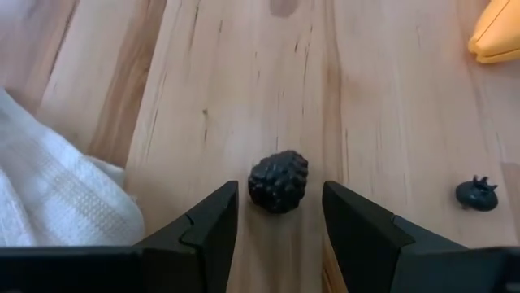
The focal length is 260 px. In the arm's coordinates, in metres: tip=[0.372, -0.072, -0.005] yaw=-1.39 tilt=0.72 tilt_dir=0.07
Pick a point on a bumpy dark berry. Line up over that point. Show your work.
Bumpy dark berry: at (279, 181)
Where the gripper would land: (285, 194)
Offset right in the picture ≈ -0.005 m
Offset up in the picture ≈ 0.003 m
Picture right, in the arm's axes = (cos(yaw), sin(yaw)) = (cos(-1.39), sin(-1.39)) = (0.180, -0.984)
Picture up, in the arm's axes = (-sin(yaw), cos(yaw)) = (0.984, 0.180)
Move = offset right × picture right + offset up × picture up = -0.005 × (0.180, -0.984) + 0.003 × (0.984, 0.180) = (0.002, 0.005) m
New position = tip + move = (0.372, -0.072) + (0.002, 0.005) = (0.374, -0.067) m
Length of the move = √(0.002² + 0.005²) = 0.005 m
Lined up before the move (within 0.02 m)? 0.005 < 0.02, so yes
